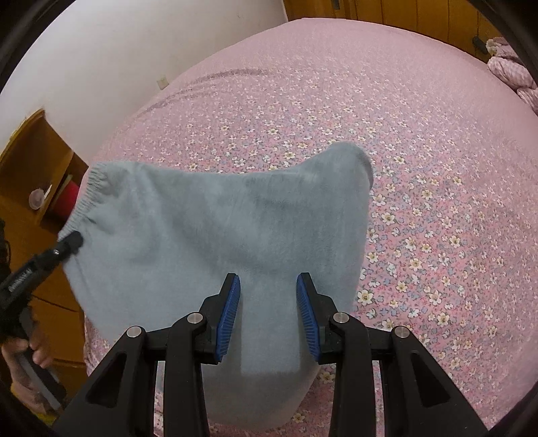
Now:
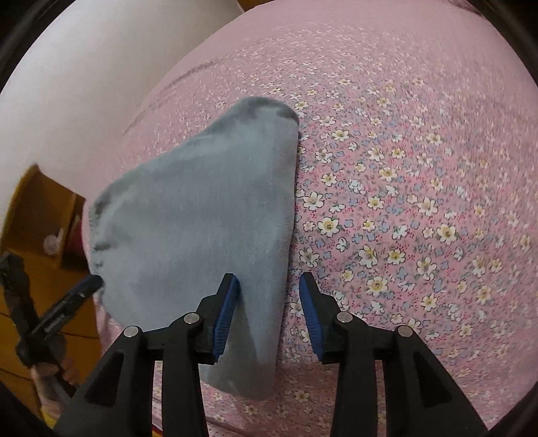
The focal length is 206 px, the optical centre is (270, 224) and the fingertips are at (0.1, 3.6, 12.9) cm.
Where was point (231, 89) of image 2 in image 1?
[286, 118]
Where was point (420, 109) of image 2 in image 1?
[452, 210]
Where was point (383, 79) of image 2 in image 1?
[431, 168]
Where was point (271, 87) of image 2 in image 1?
[330, 136]
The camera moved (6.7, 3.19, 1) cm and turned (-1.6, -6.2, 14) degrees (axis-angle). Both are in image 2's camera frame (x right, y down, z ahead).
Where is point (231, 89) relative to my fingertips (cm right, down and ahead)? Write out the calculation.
In image 1: (286, 118)
Lens distortion: too large to triangulate
Depth ≈ 24.5 cm
Right of the camera ≈ -5.5 cm
Down from the camera ≈ -19.4 cm
From the fingertips = (right, down, depth) − fingertips = (-5.5, -19.4, 24.5) − (0.1, 3.6, 12.9) = (-5.6, -23.0, 11.6) cm
Between the fingers? no
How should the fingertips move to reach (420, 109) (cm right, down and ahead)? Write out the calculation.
In image 1: (452, 210)
Lens distortion: too large to triangulate
Depth ≈ 11.0 cm
Right of the camera ≈ 11.9 cm
Down from the camera ≈ -9.1 cm
From the fingertips = (right, down, depth) − fingertips = (11.9, -9.1, 11.0) − (0.1, 3.6, 12.9) = (11.8, -12.7, -1.9) cm
Between the fingers? no
